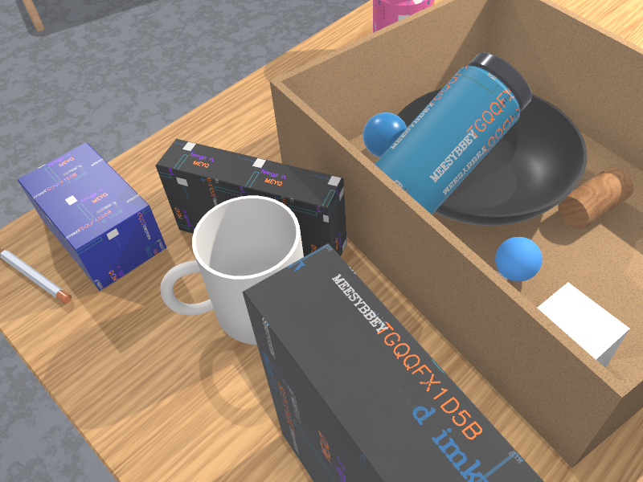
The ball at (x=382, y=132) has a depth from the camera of 22.6 inches.
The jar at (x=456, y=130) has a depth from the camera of 20.0 inches.
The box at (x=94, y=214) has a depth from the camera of 22.5 inches.
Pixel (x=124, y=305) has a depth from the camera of 23.0 inches.
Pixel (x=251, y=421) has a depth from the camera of 19.8 inches.
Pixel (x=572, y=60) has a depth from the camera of 25.7 inches.
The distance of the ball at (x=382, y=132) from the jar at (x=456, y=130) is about 3.4 inches.
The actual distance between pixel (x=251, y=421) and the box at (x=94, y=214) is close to 9.4 inches.
